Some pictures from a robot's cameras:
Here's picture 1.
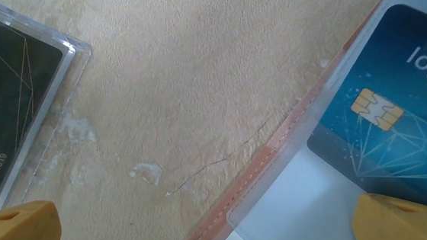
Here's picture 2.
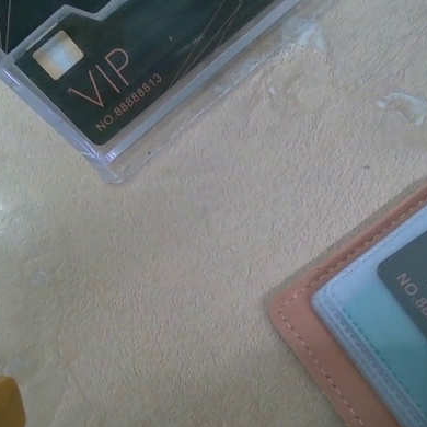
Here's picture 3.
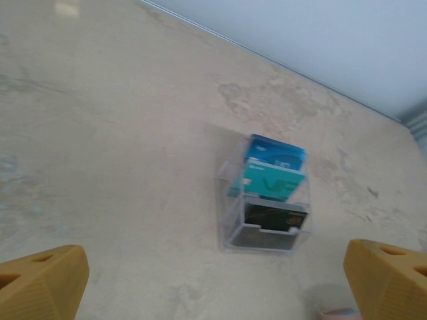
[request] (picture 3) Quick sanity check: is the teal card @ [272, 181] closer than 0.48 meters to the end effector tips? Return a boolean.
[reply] True
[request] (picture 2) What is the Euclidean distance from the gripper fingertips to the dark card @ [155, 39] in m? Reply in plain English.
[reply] Straight-line range from the fingertips to the dark card @ [155, 39]: 0.095 meters.
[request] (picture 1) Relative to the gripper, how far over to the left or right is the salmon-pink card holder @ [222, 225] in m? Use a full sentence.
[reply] Taken left-right from the claw, the salmon-pink card holder @ [222, 225] is located 0.007 meters right.
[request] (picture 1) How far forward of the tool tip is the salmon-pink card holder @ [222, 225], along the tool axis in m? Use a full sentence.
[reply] The approach depth from the fingertips to the salmon-pink card holder @ [222, 225] is about 0.010 meters.
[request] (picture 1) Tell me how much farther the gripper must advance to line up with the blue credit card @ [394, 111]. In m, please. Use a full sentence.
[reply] The forward offset of the blue credit card @ [394, 111] from the gripper's fingertips along the gripper's axis is 0.007 meters.
